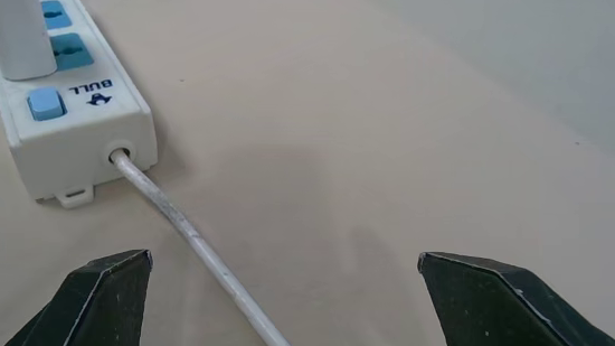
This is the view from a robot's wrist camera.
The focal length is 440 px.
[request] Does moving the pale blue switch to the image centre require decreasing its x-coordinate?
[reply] no
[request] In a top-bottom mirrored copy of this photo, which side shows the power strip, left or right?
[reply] left
